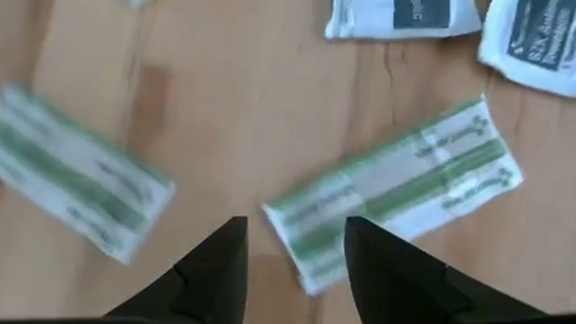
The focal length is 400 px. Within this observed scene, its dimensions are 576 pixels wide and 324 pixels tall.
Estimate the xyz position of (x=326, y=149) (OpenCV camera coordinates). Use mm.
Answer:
(14, -5, 144)

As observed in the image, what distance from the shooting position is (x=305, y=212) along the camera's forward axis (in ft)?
0.45

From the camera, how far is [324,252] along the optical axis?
0.444 ft

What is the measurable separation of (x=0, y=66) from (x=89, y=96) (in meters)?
0.04

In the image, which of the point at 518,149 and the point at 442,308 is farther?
the point at 518,149

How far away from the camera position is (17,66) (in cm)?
15.2

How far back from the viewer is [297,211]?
138 mm

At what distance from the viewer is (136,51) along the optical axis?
152mm

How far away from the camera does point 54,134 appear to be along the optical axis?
14.6 centimetres

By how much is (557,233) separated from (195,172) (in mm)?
126

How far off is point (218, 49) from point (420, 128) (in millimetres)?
80

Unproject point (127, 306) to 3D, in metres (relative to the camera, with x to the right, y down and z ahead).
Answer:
(-0.025, 0.023, 0.060)

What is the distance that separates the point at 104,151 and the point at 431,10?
0.435 ft

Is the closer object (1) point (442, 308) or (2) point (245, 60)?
(1) point (442, 308)

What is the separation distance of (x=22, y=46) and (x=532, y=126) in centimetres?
19.7

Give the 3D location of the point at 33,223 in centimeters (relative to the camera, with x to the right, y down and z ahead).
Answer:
(-9.6, 2.3, 14.1)

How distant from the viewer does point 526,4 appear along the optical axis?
14.8 cm

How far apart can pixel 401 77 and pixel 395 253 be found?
8.5 cm

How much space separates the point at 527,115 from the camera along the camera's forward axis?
0.14 meters

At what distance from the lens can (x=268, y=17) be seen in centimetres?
15.2
